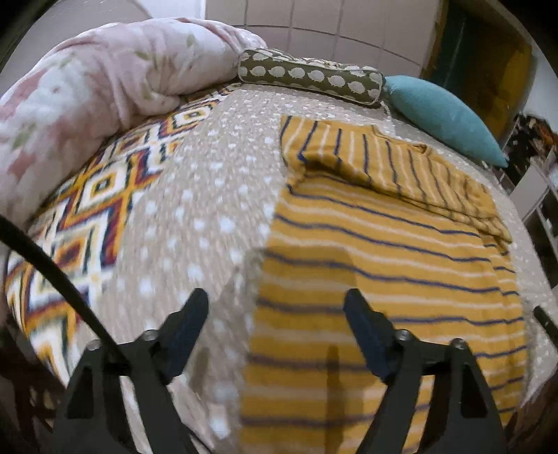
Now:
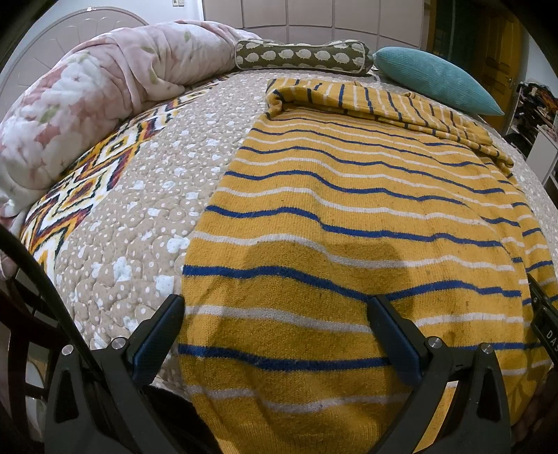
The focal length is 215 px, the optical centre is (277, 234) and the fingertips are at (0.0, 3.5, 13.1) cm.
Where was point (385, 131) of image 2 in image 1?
[408, 218]
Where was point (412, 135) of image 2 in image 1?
[431, 220]
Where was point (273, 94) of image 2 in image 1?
[297, 158]
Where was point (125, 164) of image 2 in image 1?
[116, 228]
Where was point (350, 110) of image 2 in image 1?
[376, 186]
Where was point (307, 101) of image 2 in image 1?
[333, 169]
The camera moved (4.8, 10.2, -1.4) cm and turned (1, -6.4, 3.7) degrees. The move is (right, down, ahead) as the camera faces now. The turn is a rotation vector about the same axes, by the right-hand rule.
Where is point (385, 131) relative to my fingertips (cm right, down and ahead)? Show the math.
Same point in image 1: (408, 218)
Lens distortion: too large to triangulate
Depth ≈ 22.2 cm
Right of the camera ≈ 13.5 cm
Down from the camera ≈ -12.9 cm
Offset = (right, down, depth) − fingertips = (13.5, -12.9, 22.2) − (0.0, 3.5, 13.1) = (13.5, -16.4, 9.1) cm
If I closed now, would that point be between the fingertips? no
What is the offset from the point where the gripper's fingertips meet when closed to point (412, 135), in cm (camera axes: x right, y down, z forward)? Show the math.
Same point in image 1: (431, 220)
Lens distortion: too large to triangulate
Depth ≈ 21.7 cm
Right of the camera ≈ 17.6 cm
Down from the camera ≈ -12.8 cm
Offset = (right, down, depth) − fingertips = (17.6, -12.8, 21.7) − (0.0, 3.5, 13.1) = (17.6, -16.3, 8.6) cm
If I closed now, would that point be between the fingertips? no
